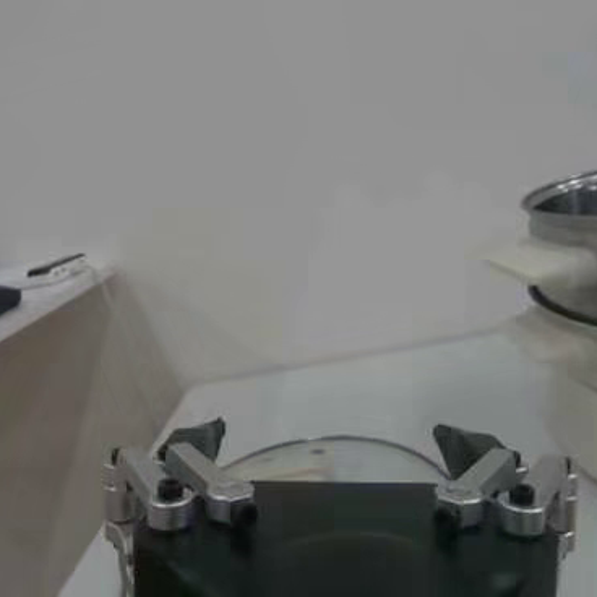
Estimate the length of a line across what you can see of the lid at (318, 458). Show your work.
Physical size ≈ 20.3 cm
Opposite edges: (242, 457), (432, 460)
Apparent size = √((432 - 242)² + (460 - 457)²) = 190 px
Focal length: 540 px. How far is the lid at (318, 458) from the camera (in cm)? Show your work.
Distance from the camera = focal length · physical size / apparent size = 540 · 20.3 / 190 = 57.7 cm
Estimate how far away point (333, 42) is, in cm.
66.1
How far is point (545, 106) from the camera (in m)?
0.656
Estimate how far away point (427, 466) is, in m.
0.496
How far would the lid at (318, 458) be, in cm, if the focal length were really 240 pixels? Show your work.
Distance from the camera = focal length · physical size / apparent size = 240 · 20.3 / 190 = 25.6 cm
